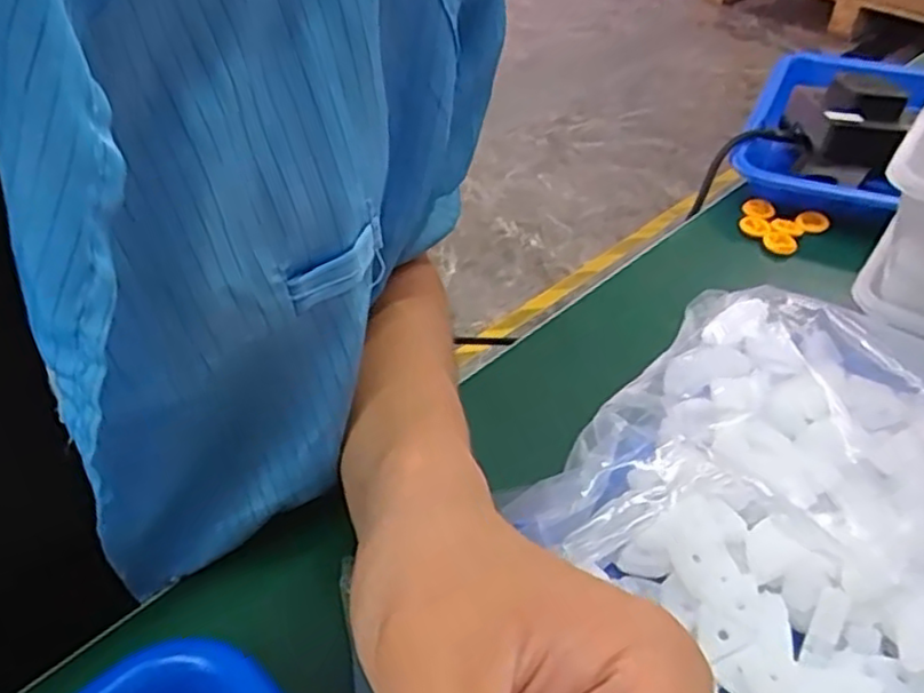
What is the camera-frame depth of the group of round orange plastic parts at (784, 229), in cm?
50.6
